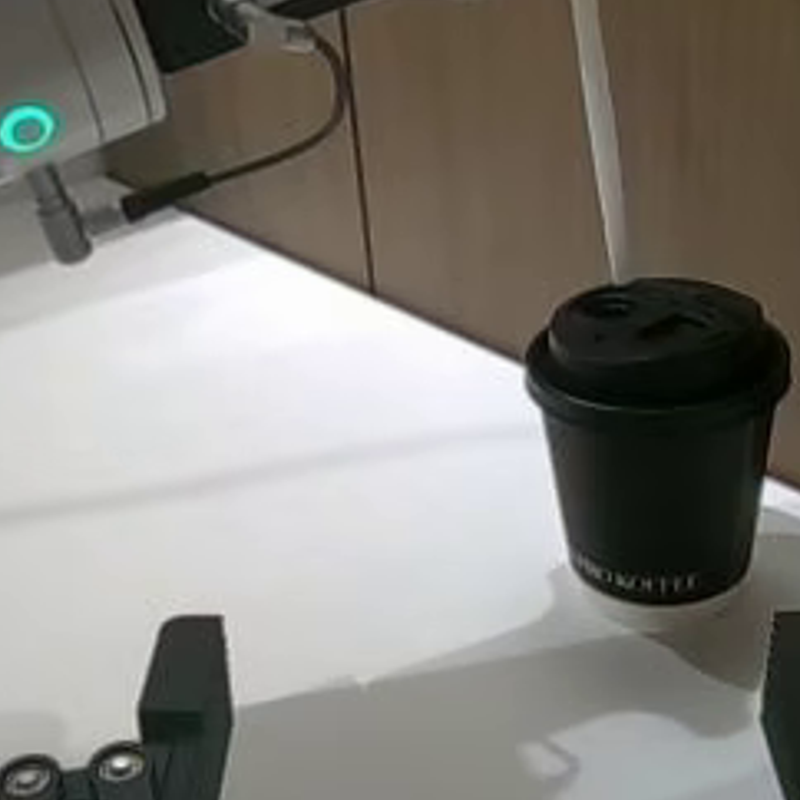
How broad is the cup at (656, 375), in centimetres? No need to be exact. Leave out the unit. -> 7
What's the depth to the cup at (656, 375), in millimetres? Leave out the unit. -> 416
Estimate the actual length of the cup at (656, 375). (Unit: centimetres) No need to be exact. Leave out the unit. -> 11
